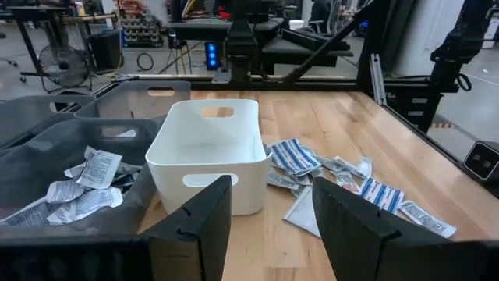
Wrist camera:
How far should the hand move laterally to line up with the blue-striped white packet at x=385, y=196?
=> 168 mm to the right
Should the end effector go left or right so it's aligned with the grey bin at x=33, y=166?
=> left
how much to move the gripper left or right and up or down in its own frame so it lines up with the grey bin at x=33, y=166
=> 275 mm to the left; 75 mm down
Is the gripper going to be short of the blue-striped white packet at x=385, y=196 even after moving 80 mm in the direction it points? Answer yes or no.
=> yes
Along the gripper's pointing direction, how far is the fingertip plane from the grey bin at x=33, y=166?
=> approx. 178 mm
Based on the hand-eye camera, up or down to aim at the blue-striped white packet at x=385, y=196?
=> down
